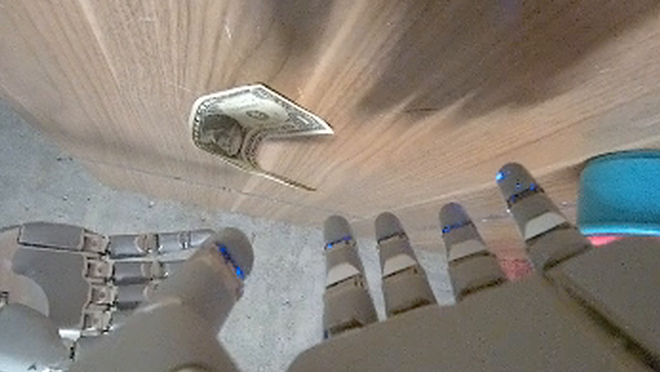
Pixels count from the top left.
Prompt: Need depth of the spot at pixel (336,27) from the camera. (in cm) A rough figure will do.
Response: 18 cm

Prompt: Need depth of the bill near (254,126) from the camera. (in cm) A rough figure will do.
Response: 31 cm

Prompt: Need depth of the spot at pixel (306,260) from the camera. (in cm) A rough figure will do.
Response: 83 cm

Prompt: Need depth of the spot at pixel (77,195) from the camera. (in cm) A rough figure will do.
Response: 74 cm

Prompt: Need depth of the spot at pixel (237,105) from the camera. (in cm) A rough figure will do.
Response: 27 cm

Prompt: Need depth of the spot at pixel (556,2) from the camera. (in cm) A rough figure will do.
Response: 14 cm

